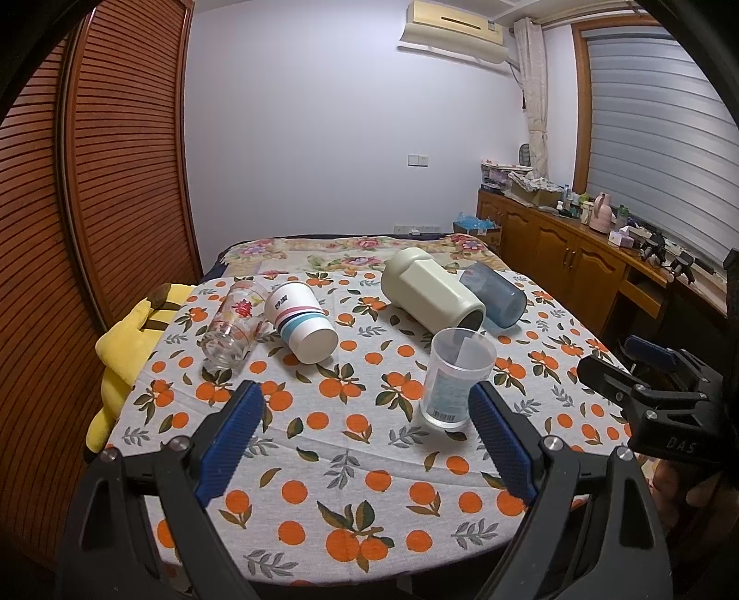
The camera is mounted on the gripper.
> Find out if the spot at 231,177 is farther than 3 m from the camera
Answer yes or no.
no
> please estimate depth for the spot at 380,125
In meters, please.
roughly 1.873 m
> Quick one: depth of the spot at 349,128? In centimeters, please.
roughly 185.0 cm
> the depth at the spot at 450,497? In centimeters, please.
roughly 18.2 cm
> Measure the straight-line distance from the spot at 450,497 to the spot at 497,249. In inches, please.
roughly 83.7 in
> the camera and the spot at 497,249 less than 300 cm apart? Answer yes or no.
yes
